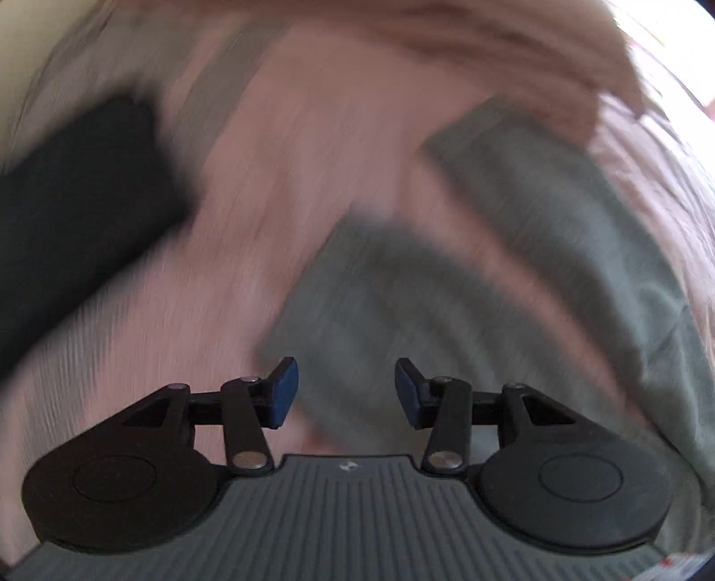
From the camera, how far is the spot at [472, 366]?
I'd say 0.227 meters.

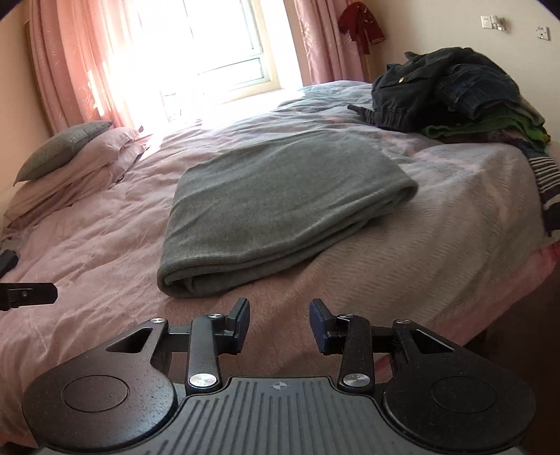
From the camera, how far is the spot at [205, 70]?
I'd say 2.151 meters.

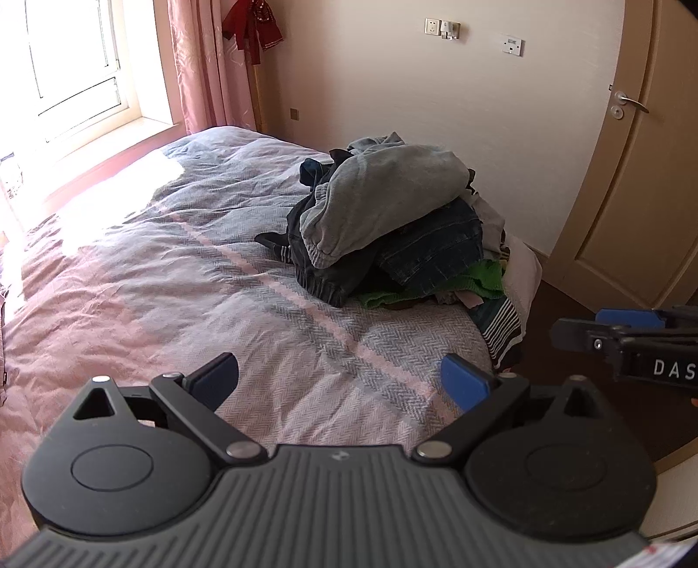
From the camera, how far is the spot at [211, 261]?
I'd say 0.720 meters.

